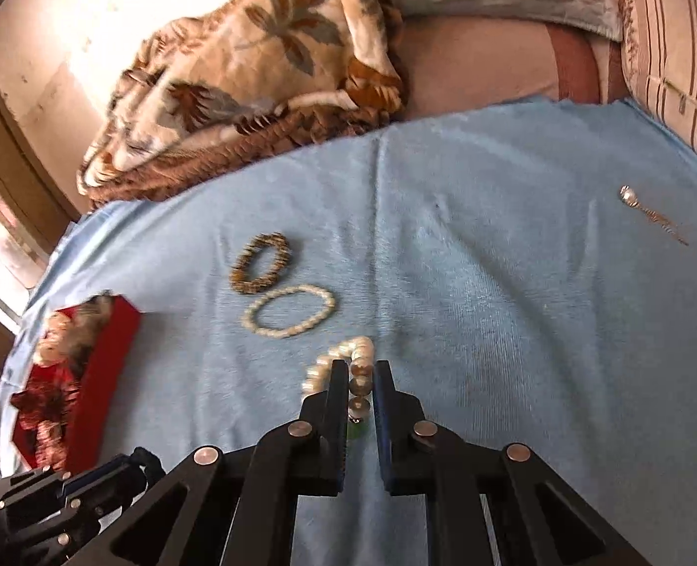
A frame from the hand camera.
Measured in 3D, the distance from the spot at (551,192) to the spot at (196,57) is 474 mm.
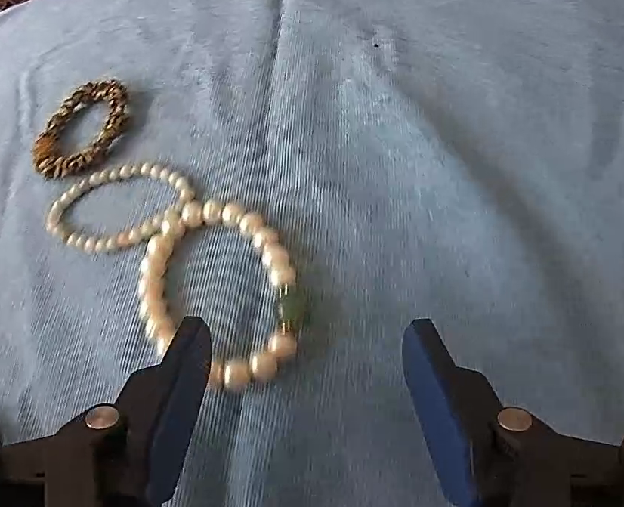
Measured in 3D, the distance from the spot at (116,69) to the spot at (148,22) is 49 mm.
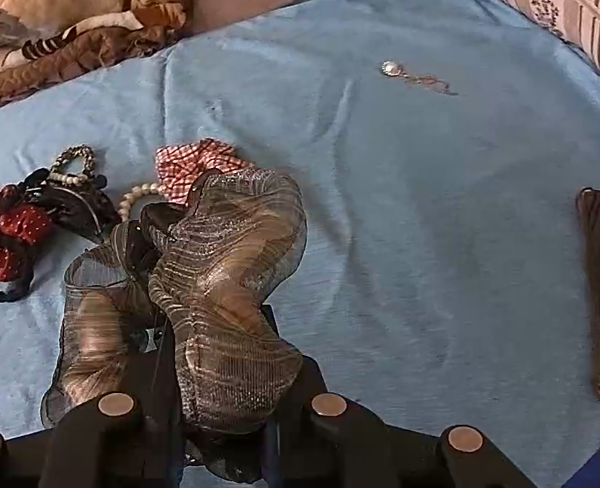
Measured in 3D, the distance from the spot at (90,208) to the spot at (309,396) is 288 mm.
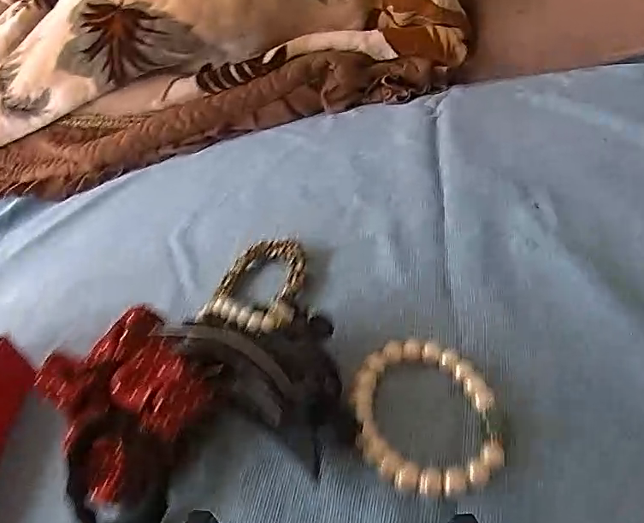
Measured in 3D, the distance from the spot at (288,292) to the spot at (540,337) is 127 mm.
